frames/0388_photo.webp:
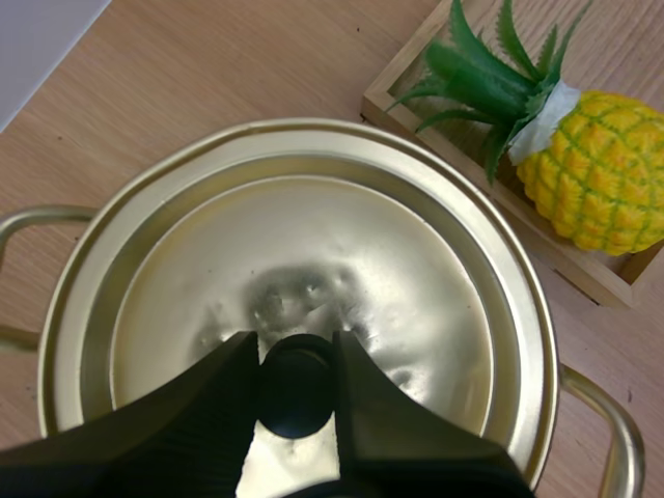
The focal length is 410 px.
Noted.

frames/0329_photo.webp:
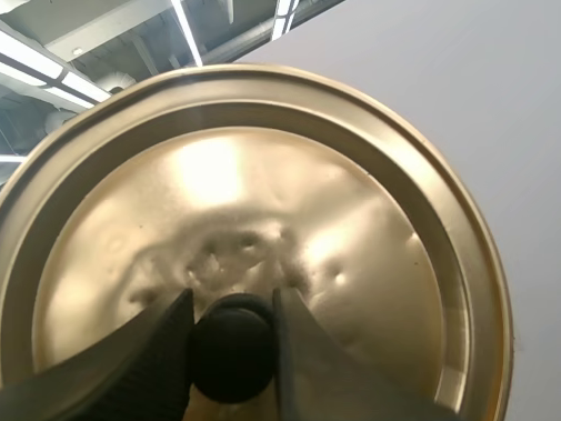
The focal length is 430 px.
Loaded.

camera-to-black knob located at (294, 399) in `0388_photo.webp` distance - 0.119 meters
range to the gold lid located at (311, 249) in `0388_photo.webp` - 0.143 meters
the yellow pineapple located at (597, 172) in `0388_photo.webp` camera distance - 0.150 meters
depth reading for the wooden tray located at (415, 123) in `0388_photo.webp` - 0.187 meters
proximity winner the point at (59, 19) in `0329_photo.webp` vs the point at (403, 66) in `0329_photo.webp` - the point at (403, 66) in `0329_photo.webp`
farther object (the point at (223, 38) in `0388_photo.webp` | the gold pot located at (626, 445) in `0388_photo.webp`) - the point at (223, 38) in `0388_photo.webp`
